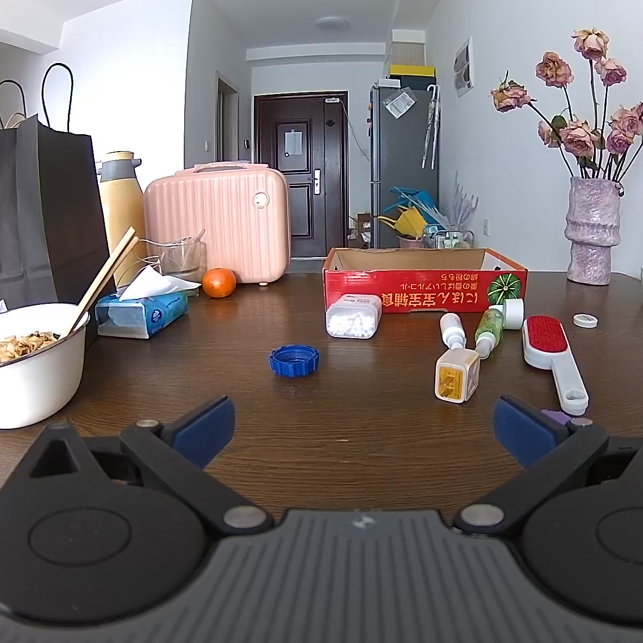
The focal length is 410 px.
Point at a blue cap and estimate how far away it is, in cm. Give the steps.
Position in the image: (294, 361)
Edge pixels: (269, 361), (319, 361)
Apparent size = 319 − 269 = 50 px
True size ≈ 5.3 cm
Depth = focal length × true size / apparent size = 410 × 5.3 / 50 = 43.5 cm
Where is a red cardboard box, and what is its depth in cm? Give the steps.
Position in the image: (425, 285)
Edge pixels: (322, 280), (527, 280)
Apparent size = 527 − 322 = 205 px
True size ≈ 32.5 cm
Depth = focal length × true size / apparent size = 410 × 32.5 / 205 = 65.0 cm
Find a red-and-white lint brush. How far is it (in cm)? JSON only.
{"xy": [553, 361], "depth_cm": 40.9}
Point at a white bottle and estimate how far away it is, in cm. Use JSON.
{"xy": [452, 329], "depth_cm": 49.6}
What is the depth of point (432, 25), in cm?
303.0
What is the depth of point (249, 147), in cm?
453.9
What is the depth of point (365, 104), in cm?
458.9
